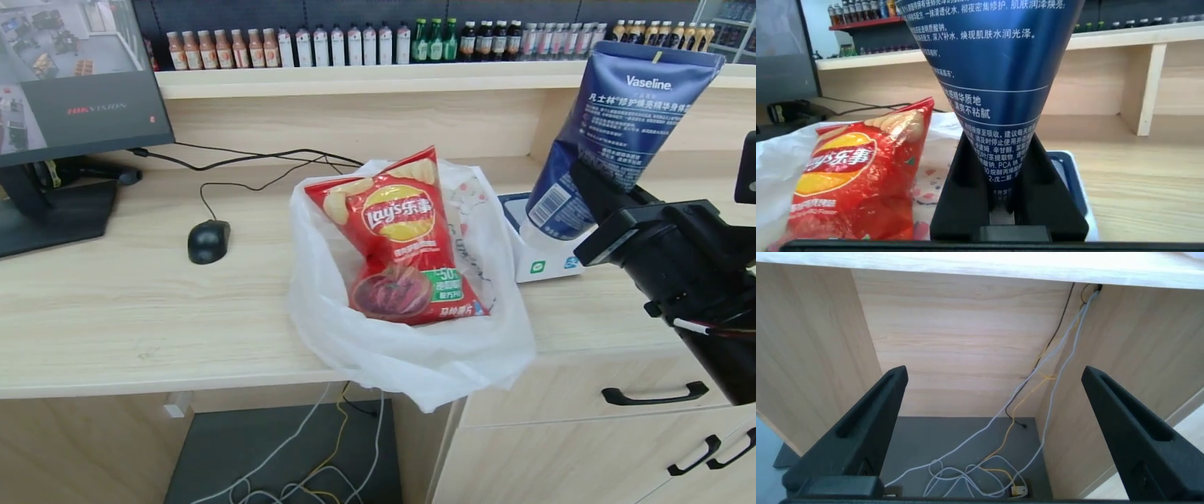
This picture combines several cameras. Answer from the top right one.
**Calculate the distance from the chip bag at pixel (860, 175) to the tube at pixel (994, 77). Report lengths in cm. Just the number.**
19.6

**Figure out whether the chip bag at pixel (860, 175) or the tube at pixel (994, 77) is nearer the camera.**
tube

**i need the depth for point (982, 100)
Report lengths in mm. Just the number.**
64

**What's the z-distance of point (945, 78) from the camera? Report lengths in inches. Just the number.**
2.6

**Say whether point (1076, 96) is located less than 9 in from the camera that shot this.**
no

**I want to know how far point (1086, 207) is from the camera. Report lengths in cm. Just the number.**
19.2

